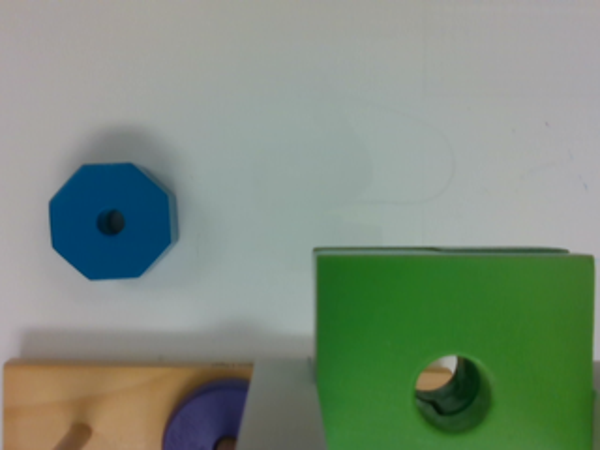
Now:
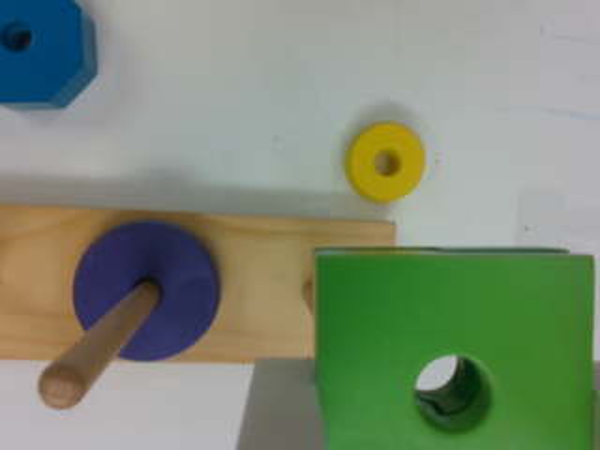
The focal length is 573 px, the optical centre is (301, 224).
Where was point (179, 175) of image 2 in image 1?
[249, 326]
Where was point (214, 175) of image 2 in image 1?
[281, 326]
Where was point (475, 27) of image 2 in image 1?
[518, 186]
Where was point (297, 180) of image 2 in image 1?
hidden
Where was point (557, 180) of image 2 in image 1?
out of view
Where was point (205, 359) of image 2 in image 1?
out of view
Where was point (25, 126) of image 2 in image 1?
[114, 288]
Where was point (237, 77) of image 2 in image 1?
[301, 238]
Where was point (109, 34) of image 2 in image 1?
[188, 205]
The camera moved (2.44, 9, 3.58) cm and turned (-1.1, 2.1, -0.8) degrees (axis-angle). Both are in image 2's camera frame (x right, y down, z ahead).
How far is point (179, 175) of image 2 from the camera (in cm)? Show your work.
In image 1: (249, 326)
Lens distortion: small
Corrected for the turn = (249, 326) rotated by (1.1, -2.1, 0.8) degrees = (227, 314)
Shift in y = 314 - 175 = 139 px
Pixels from centre = 314 - 224 = 90 px
Depth = (focal length × move down - pixels from centre × move ahead) / shift = (573 × 9 - 90 × 3.58) / 139 = (5157 - 322.2) / 139 = 4834.8 / 139 = 34.8 cm
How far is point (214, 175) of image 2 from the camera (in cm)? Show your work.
In image 1: (281, 326)
Lens distortion: small
Corrected for the turn = (281, 326) rotated by (1.1, -2.1, 0.8) degrees = (259, 314)
Shift in y = 314 - 175 = 139 px
Pixels from centre = 314 - 224 = 90 px
Depth = (focal length × move down - pixels from centre × move ahead) / shift = (573 × 9 - 90 × 3.58) / 139 = (5157 - 322.2) / 139 = 4834.8 / 139 = 34.8 cm
